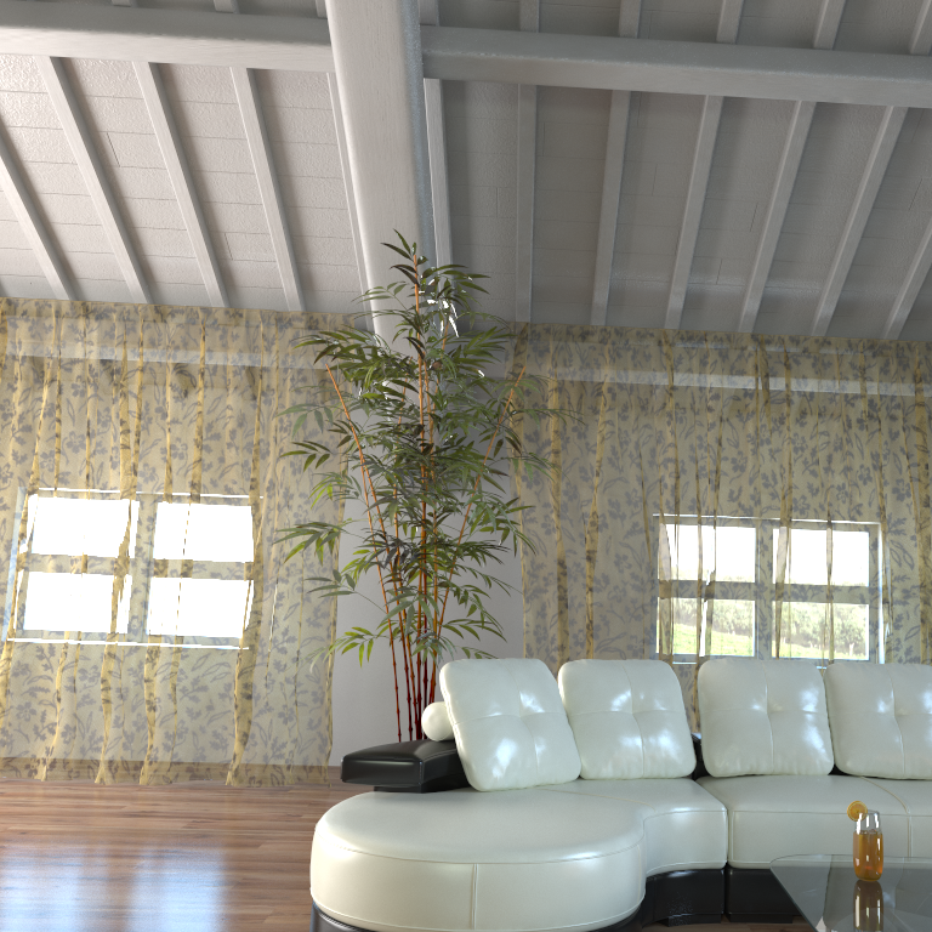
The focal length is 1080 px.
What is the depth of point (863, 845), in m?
2.671
